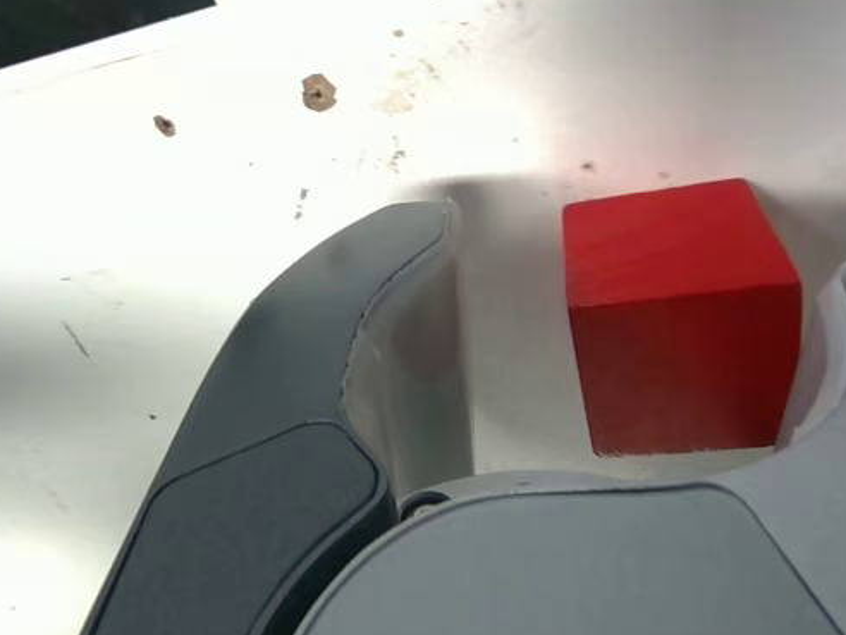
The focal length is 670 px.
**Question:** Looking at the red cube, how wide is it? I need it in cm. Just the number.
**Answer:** 3.7

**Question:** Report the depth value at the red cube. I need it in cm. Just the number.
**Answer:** 11.4

